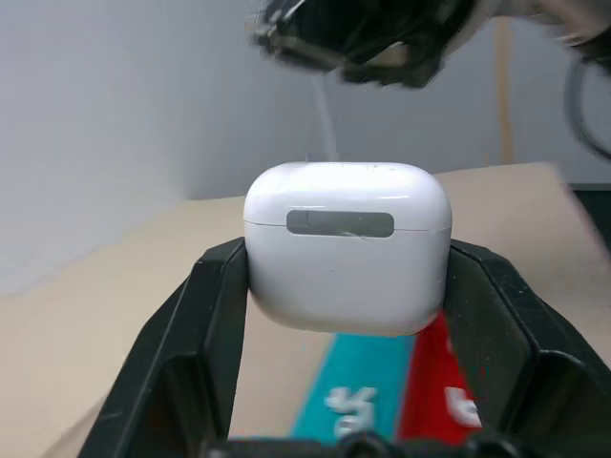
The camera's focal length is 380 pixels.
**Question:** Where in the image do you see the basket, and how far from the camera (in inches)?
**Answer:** Basket not visible

